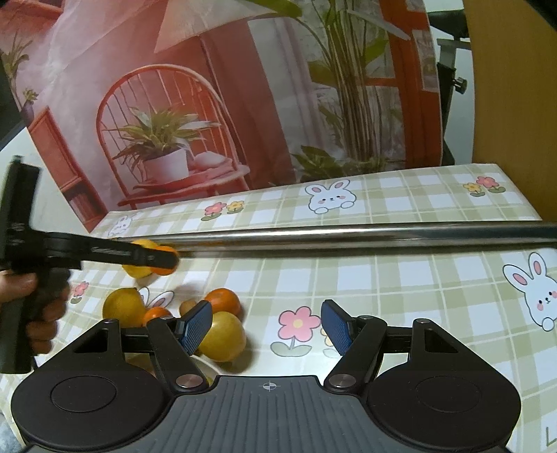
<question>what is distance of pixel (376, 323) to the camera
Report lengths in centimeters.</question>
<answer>About 9.0 cm.</answer>
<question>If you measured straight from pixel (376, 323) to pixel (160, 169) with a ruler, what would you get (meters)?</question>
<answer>About 0.716 m.</answer>
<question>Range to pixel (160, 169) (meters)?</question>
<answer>About 0.672 m.</answer>
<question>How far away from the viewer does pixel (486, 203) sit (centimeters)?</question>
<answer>About 26.4 cm.</answer>
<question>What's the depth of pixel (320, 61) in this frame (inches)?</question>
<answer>About 17.2 in.</answer>
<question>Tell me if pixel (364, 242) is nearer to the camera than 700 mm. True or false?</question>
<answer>True.</answer>
